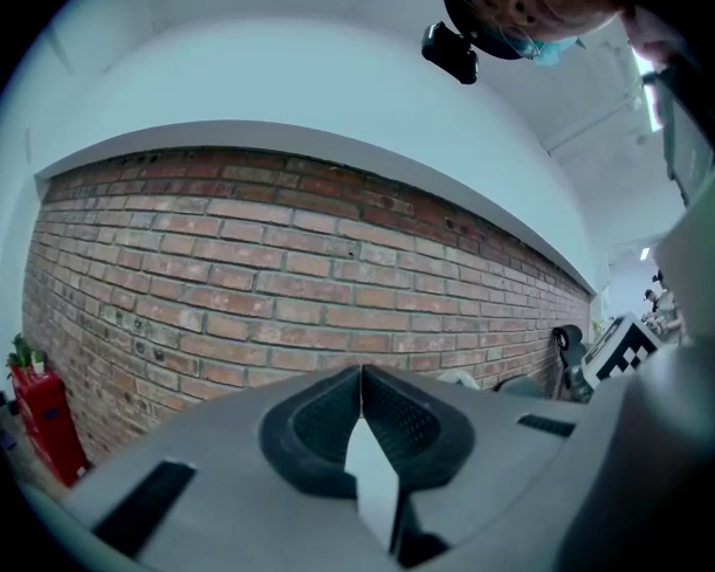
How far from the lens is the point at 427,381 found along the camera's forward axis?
0.08 m

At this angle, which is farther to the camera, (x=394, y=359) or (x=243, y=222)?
(x=394, y=359)

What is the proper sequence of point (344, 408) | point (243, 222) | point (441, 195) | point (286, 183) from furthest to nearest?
point (441, 195) > point (286, 183) > point (243, 222) > point (344, 408)

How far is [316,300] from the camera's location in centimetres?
41.4

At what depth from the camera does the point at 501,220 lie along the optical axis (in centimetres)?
53.3

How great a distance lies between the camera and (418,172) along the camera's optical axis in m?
0.41

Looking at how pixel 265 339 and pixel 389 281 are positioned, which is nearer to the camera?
pixel 265 339

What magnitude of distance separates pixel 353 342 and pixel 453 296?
350 millimetres

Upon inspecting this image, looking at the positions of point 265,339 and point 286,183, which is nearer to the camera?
point 265,339

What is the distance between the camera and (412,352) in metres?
0.47

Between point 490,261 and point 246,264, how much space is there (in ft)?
2.72

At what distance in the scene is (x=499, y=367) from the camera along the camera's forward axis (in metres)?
0.57

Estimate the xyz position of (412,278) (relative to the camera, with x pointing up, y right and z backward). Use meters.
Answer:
(0.020, 0.157, -0.492)

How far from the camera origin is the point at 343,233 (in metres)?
0.45

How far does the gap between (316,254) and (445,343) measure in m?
0.46

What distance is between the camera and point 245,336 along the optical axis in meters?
0.36

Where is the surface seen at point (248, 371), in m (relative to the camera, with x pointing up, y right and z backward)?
(-0.201, -0.253, -0.353)

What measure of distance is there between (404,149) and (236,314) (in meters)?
0.57

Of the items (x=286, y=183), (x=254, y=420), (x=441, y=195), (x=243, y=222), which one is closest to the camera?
(x=254, y=420)

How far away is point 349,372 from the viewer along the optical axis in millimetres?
98

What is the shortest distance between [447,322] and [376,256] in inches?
11.99

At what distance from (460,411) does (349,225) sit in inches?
17.95

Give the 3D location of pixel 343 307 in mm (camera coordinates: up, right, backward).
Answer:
(-52, -34, -430)
